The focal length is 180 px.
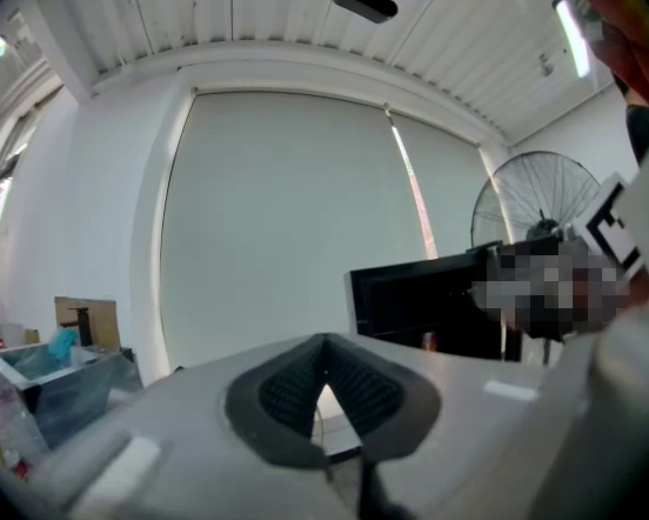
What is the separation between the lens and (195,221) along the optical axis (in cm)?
82.7

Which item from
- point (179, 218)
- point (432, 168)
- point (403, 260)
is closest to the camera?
point (179, 218)

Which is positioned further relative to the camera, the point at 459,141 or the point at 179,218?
the point at 459,141

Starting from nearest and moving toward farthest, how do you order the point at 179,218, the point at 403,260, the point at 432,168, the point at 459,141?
1. the point at 179,218
2. the point at 403,260
3. the point at 432,168
4. the point at 459,141

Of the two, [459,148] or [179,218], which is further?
[459,148]

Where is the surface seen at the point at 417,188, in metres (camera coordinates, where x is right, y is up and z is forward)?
(0.757, 0.563, 1.269)

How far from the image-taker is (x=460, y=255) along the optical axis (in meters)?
0.372

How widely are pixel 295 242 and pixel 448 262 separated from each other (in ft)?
2.460

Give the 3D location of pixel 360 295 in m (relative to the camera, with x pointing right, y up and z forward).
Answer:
(0.077, -0.077, 0.374)

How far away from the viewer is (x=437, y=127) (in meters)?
1.527

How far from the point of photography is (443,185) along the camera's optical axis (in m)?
1.377

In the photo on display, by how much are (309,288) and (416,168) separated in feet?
4.334

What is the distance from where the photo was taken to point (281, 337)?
0.878 metres

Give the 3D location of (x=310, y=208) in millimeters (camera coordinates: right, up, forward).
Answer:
(-79, 302, 1011)

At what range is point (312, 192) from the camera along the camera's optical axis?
1.026 meters

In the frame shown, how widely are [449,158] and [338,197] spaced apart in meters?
1.482

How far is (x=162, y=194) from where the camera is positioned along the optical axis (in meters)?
0.760

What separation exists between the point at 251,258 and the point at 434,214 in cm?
138.0

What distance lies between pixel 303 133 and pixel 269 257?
0.910 meters

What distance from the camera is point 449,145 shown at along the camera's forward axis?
5.060ft

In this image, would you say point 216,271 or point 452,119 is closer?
point 216,271

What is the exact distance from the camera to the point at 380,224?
112.2 cm

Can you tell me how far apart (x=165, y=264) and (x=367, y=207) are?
1.255m
